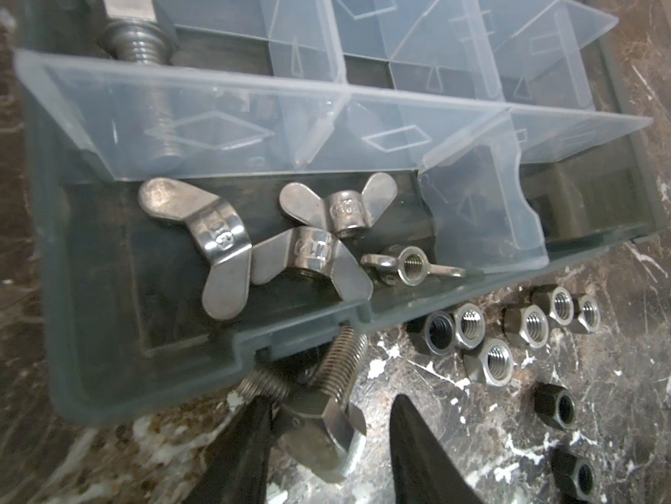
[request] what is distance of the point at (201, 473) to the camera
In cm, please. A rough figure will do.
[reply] 10 cm
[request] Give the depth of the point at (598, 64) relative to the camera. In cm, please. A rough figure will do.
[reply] 20 cm
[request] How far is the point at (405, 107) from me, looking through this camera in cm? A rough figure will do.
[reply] 10 cm
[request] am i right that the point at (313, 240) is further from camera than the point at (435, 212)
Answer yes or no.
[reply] no
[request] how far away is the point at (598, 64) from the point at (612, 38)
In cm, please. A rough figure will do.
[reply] 22 cm
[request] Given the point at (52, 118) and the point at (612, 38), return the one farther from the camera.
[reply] the point at (612, 38)
